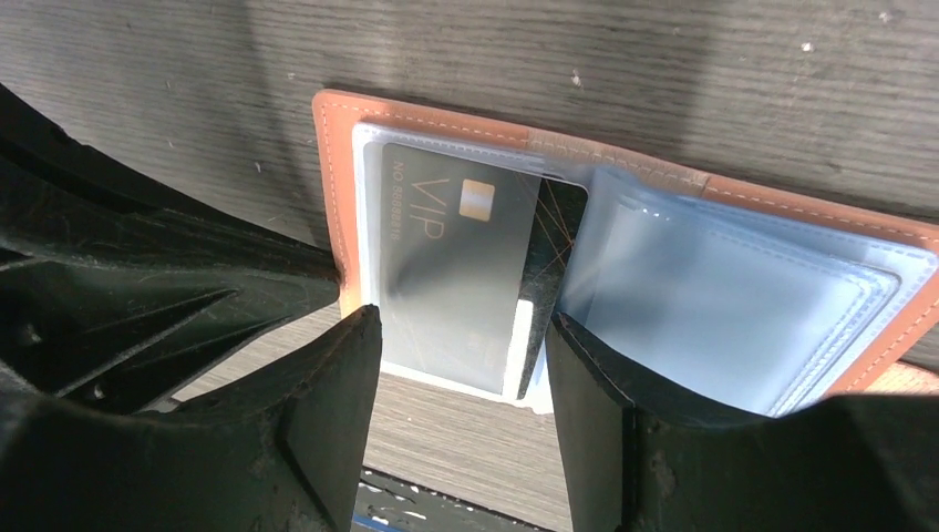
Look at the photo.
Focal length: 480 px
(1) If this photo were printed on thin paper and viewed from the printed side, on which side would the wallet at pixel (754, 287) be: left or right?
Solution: Right.
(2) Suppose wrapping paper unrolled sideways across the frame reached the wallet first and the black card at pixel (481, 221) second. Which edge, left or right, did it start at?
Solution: Right.
